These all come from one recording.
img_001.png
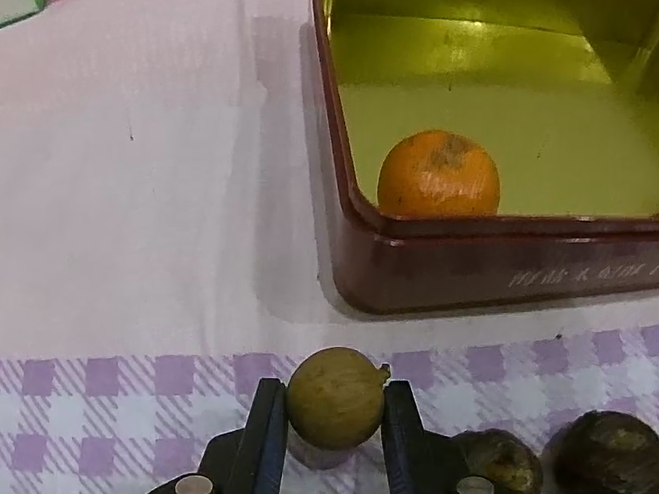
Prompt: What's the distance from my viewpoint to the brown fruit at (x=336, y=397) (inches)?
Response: 4.3 inches

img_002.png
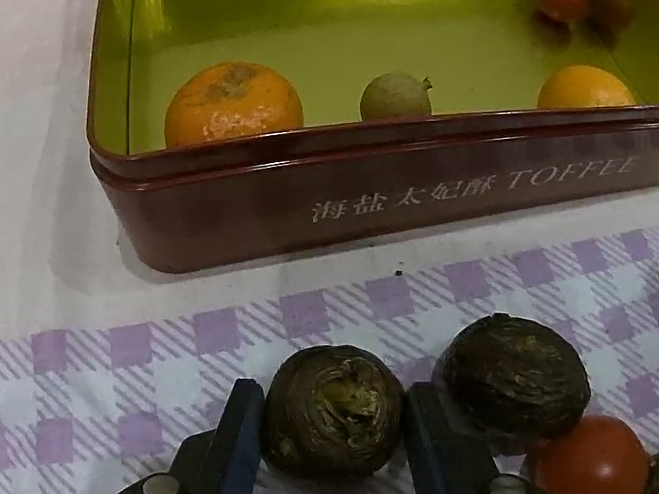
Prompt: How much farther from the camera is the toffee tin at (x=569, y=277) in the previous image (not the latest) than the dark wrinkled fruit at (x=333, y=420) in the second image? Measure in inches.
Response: 1.8 inches

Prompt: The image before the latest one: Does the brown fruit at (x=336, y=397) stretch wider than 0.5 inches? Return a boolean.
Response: true

